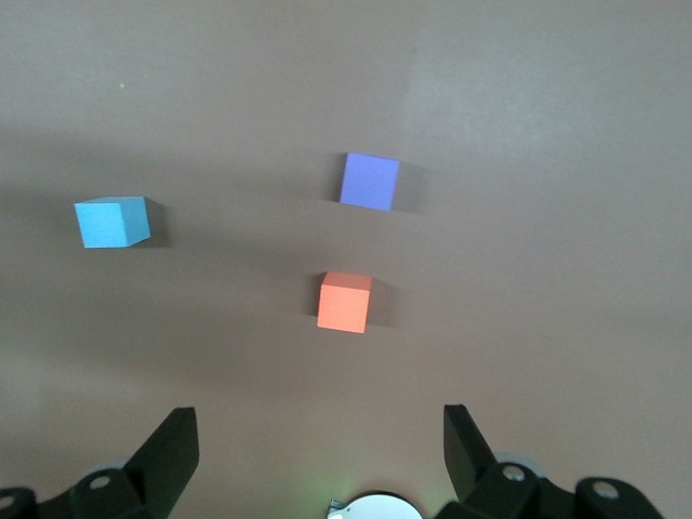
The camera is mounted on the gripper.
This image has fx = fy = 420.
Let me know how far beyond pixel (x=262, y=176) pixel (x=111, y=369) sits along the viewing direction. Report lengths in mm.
107 mm
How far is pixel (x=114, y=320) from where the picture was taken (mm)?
649 mm
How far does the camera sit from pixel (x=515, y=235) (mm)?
558 mm
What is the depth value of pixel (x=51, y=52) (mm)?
545 mm
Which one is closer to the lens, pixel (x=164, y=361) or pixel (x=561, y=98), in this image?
Pixel (x=561, y=98)
